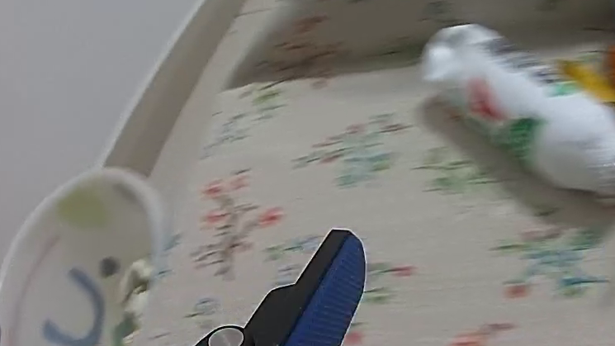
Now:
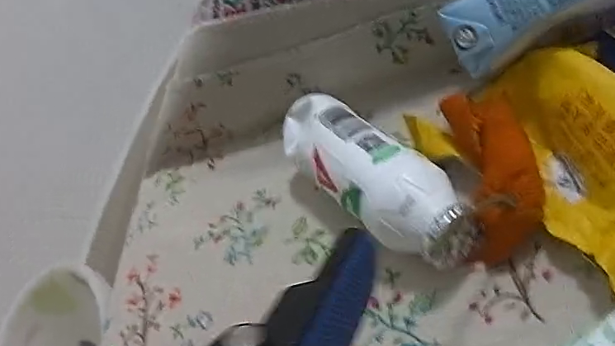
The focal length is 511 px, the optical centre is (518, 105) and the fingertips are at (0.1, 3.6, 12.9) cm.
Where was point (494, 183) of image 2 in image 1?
out of view
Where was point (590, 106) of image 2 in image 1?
out of view
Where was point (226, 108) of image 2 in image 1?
[351, 26]
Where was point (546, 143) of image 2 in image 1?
out of view
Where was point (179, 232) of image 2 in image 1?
[275, 149]
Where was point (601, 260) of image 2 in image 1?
out of view
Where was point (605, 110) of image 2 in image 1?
out of view
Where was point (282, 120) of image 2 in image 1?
[422, 46]
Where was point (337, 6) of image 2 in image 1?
out of view
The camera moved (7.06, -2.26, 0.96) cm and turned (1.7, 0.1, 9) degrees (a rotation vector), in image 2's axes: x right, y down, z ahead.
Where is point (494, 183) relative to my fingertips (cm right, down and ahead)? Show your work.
Same point in image 1: out of view, so can't triangulate
Depth ≈ 19.0 cm
Right of the camera = (x - centre x) * depth / focal length = (494 - 518) * 19.0 / 511 = -0.9 cm
Down from the camera = (y - centre y) * depth / focal length = (183 - 105) * 19.0 / 511 = 2.9 cm
From the fingertips = (right, down, depth) - fingertips = (-0.9, 2.9, 19.0) - (0.1, 3.6, 12.9) = (-1.0, -0.7, 6.1) cm
Would closing now pinch that exact spot? no
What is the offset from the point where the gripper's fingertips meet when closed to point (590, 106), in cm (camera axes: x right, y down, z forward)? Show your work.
Same point in image 1: out of view, so can't triangulate
Depth ≈ 19.3 cm
Right of the camera = (x - centre x) * depth / focal length = (590 - 518) * 19.3 / 511 = 2.7 cm
Down from the camera = (y - centre y) * depth / focal length = (106 - 105) * 19.3 / 511 = 0.0 cm
From the fingertips = (right, down, depth) - fingertips = (2.7, 0.0, 19.3) - (0.1, 3.6, 12.9) = (2.6, -3.6, 6.4) cm
Would closing now pinch that exact spot? no
